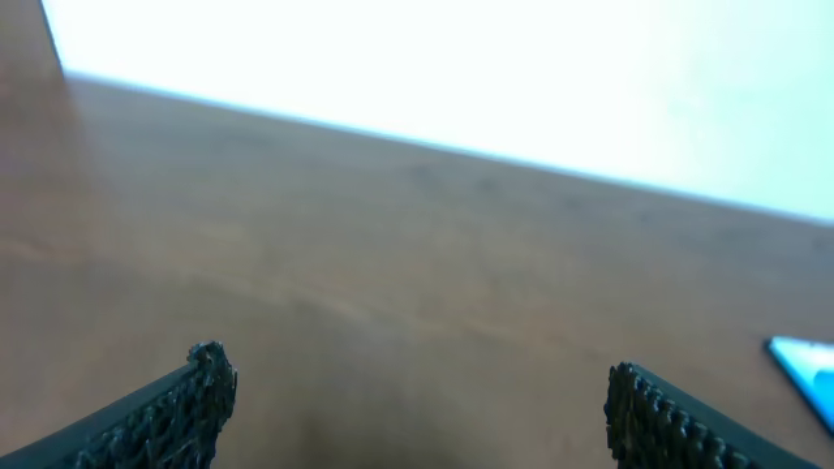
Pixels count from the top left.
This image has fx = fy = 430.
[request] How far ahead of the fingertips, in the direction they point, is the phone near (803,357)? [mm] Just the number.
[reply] 203
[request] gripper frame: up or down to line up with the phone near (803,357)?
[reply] down
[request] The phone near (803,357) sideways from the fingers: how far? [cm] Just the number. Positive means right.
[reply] 32.4
